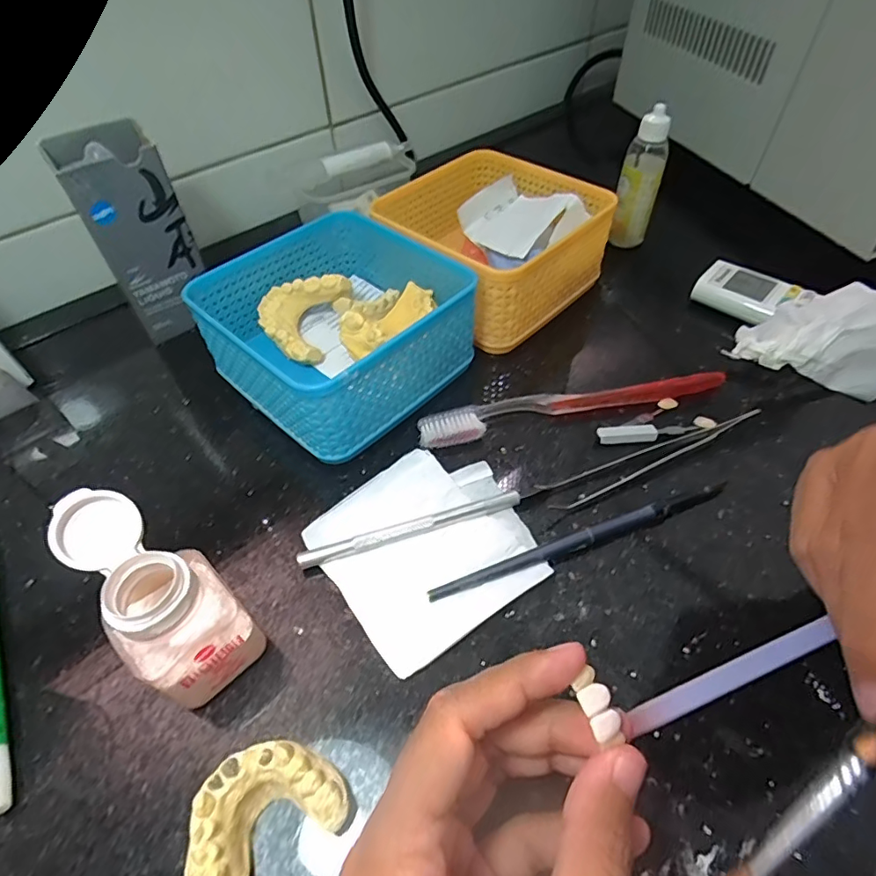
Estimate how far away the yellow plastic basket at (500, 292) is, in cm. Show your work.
Opposite edges: (446, 162), (565, 309)
Real size across the line of sight: about 13.8 cm
Size in the image = sqrt((565 - 446)^2 + (309 - 162)^2) = 189 px
Focal length: about 520 px
Depth = focal length * real size / size in the image = 520 * 13.8 / 189 = 38.0 cm
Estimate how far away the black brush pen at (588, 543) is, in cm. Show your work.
Opposite edges: (428, 600), (723, 487)
Real size across the line of sight: about 15.6 cm
Size in the image = sqrt((723 - 428)^2 + (600 - 487)^2) = 316 px
Depth = focal length * real size / size in the image = 520 * 15.6 / 316 = 25.7 cm
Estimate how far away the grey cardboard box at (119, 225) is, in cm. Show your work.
Opposite edges: (76, 130), (192, 328)
Real size across the line of sight: about 15.4 cm
Size in the image = sqrt((192 - 76)^2 + (328 - 130)^2) = 229 px
Depth = focal length * real size / size in the image = 520 * 15.4 / 229 = 35.0 cm
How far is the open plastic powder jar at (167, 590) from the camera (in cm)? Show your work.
Opposite edges: (73, 491), (224, 688)
Real size across the line of sight: about 9.9 cm
Size in the image = sqrt((224 - 73)^2 + (688 - 491)^2) = 248 px
Depth = focal length * real size / size in the image = 520 * 9.9 / 248 = 20.8 cm
